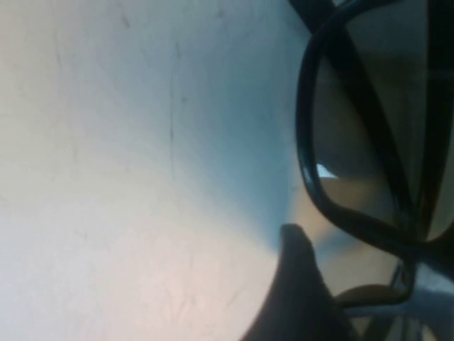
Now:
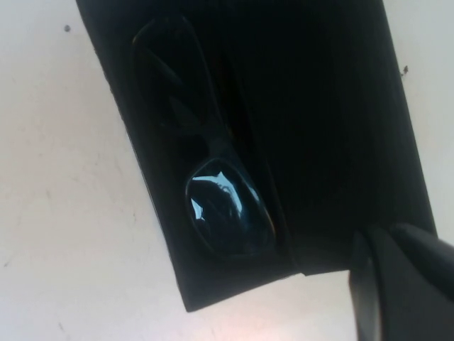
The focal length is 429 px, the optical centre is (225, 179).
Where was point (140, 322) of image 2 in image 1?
out of view
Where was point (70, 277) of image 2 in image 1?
out of view
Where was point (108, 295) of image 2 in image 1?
out of view
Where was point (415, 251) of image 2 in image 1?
on the gripper
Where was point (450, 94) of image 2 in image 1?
out of view
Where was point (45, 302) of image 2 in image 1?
out of view
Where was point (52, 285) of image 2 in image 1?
out of view
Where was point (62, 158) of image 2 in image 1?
out of view
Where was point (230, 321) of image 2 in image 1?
out of view
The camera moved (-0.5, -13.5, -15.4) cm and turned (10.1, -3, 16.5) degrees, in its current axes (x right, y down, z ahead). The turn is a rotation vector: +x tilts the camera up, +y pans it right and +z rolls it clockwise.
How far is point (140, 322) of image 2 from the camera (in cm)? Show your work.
Same point in image 1: out of view, so can't triangulate
Estimated depth ≈ 25.8 cm
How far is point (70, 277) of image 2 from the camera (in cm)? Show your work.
Same point in image 1: out of view, so can't triangulate
Estimated depth ≈ 24.8 cm
